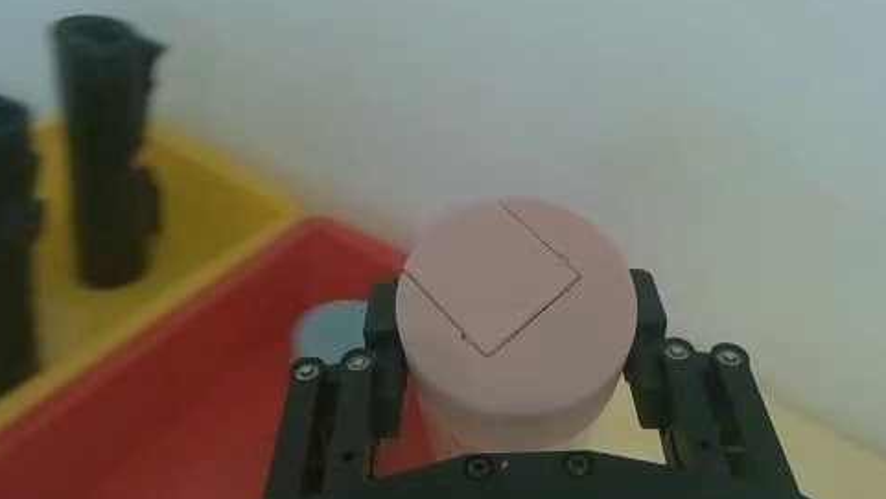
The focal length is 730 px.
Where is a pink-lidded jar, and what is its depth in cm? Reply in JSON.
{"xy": [514, 302], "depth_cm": 15.2}
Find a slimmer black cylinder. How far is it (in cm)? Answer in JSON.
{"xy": [105, 59], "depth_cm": 35.8}
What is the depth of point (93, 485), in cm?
33.2
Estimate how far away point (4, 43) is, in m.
0.551
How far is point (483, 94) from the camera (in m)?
0.386
